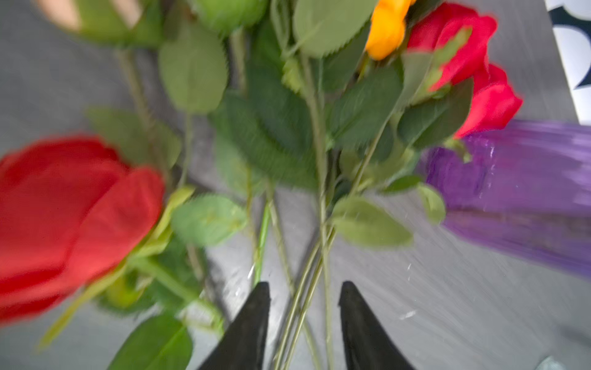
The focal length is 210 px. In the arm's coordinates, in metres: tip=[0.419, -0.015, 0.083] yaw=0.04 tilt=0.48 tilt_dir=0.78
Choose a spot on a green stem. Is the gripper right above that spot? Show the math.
Green stem: pixel (126, 57)
Where the gripper would land: (269, 236)
Gap right in the picture ≈ -0.076 m
Gap up in the picture ≈ 0.107 m
Picture right, in the arm's axes = (cos(yaw), sin(yaw)) = (cos(0.04), sin(0.04)) = (0.999, 0.040)
Picture up, in the arm's axes = (-sin(yaw), cos(yaw)) = (-0.040, 0.999)
Move = gap right * picture right + gap up * picture up = -0.076 * (0.999, 0.040) + 0.107 * (-0.040, 0.999) = (-0.080, 0.104) m
Target = tip + move = (0.419, -0.015) + (-0.080, 0.104) = (0.339, 0.089) m
Distance to move = sqrt((-0.080)^2 + 0.104^2) = 0.131 m
Lined up (within 0.02 m)? 0.131 >= 0.02, so no
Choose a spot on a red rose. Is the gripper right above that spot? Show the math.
Red rose: pixel (81, 206)
Where the gripper would land: (269, 236)
Gap right in the picture ≈ -0.082 m
Gap up in the picture ≈ 0.042 m
Picture right, in the arm's axes = (cos(yaw), sin(yaw)) = (cos(0.04), sin(0.04)) = (0.999, 0.040)
Picture up, in the arm's axes = (-sin(yaw), cos(yaw)) = (-0.040, 0.999)
Move = gap right * picture right + gap up * picture up = -0.082 * (0.999, 0.040) + 0.042 * (-0.040, 0.999) = (-0.084, 0.039) m
Target = tip + move = (0.419, -0.015) + (-0.084, 0.039) = (0.335, 0.024) m
Distance to move = sqrt((-0.084)^2 + 0.039^2) = 0.093 m
Lined up (within 0.02 m)? 0.093 >= 0.02, so no
